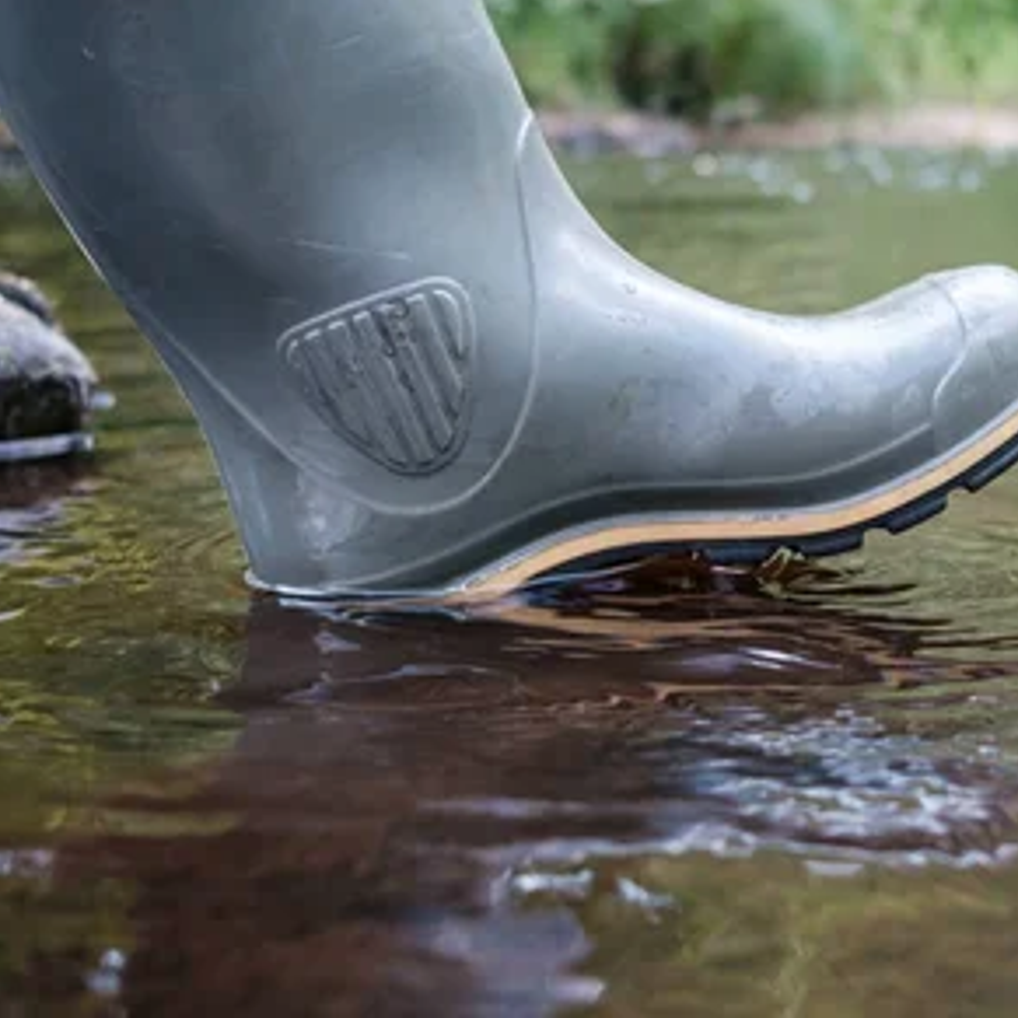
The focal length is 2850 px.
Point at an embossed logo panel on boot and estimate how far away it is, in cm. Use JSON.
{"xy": [393, 372], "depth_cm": 96.5}
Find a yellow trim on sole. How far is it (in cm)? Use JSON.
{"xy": [767, 519], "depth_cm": 99.7}
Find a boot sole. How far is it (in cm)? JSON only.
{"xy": [813, 519], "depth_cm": 99.7}
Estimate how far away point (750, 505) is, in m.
0.998
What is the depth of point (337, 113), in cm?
93.9
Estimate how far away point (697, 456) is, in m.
0.994
